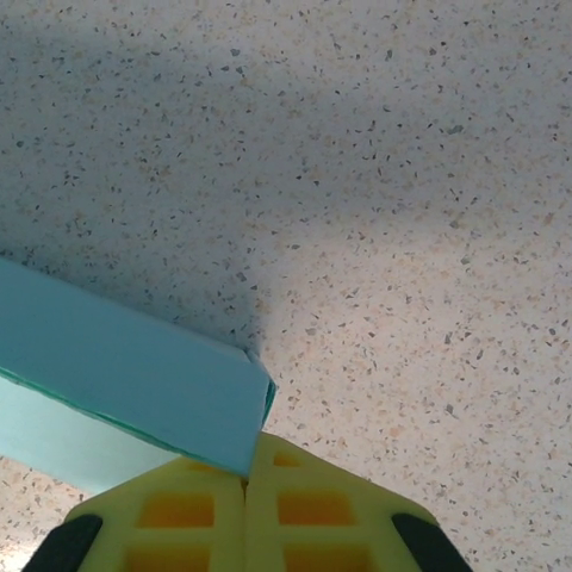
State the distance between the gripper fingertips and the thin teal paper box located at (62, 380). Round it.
4 centimeters in a straight line.
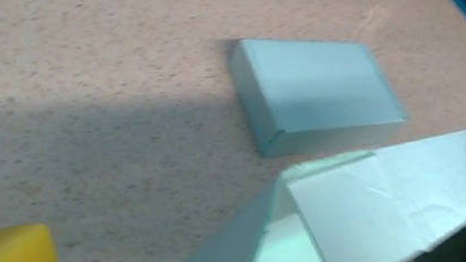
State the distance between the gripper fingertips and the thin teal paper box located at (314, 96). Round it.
31 centimeters in a straight line.
